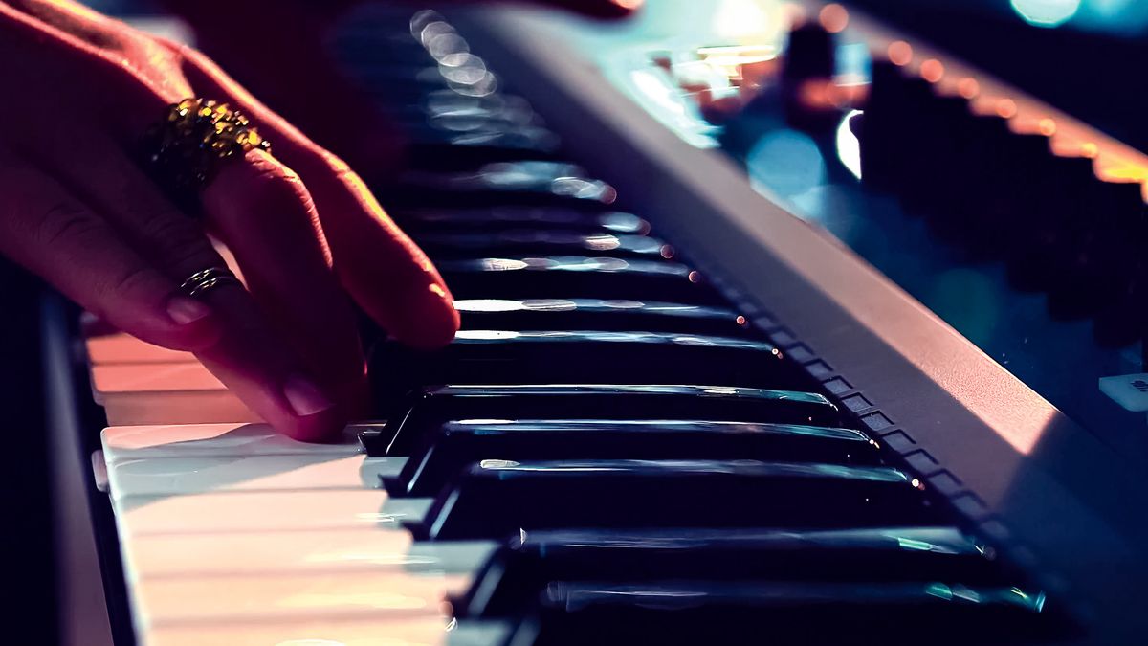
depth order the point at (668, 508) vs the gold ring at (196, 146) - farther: gold ring at (196, 146)
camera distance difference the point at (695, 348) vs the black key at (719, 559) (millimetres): 65
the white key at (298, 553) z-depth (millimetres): 261
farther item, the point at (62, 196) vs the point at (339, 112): point at (339, 112)
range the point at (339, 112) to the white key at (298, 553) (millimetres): 209
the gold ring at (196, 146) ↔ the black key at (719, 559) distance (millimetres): 133
